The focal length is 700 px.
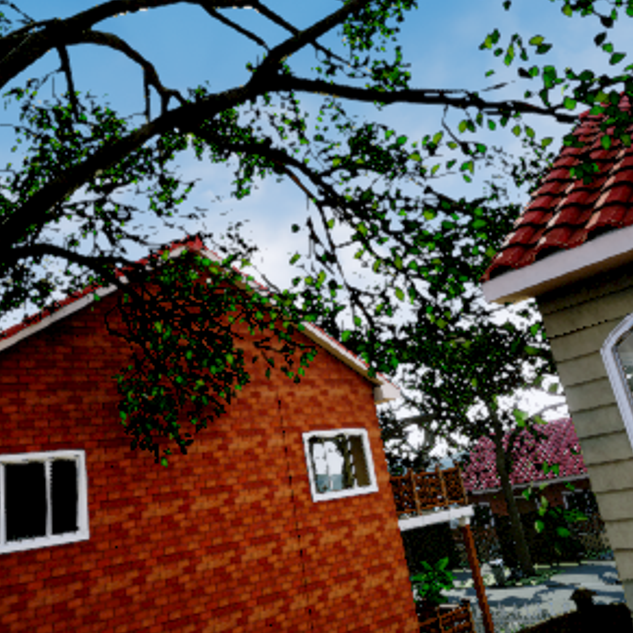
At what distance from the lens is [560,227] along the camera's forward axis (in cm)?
711

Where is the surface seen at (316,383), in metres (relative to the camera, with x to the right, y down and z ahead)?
(-0.05, 1.43, 16.30)

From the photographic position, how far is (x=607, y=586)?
29525mm

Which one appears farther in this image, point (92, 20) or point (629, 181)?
point (92, 20)

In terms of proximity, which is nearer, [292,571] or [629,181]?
[629,181]

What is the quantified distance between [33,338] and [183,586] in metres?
5.02

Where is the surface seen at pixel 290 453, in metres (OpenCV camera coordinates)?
(-0.60, 2.77, 15.21)

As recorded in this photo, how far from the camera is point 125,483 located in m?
12.5

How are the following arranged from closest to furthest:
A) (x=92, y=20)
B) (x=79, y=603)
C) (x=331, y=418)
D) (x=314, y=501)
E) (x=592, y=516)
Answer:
1. (x=92, y=20)
2. (x=79, y=603)
3. (x=314, y=501)
4. (x=331, y=418)
5. (x=592, y=516)

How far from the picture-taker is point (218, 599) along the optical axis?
13172 millimetres

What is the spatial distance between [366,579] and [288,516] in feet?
7.83

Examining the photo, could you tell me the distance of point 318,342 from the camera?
1658cm

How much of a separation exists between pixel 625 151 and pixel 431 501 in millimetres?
12066

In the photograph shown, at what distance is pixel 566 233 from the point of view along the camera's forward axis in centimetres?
695

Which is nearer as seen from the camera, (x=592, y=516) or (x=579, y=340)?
(x=579, y=340)

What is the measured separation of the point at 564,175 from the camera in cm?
875

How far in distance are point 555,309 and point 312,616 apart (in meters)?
9.50

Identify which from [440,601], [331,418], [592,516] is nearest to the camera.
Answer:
[331,418]

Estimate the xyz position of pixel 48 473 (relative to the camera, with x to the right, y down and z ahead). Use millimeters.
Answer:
(-4397, 2473, 11659)

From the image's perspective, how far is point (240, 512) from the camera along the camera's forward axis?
1397cm

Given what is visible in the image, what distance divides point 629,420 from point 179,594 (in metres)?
8.72

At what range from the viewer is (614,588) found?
28817 millimetres

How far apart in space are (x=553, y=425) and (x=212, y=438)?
37.7 metres
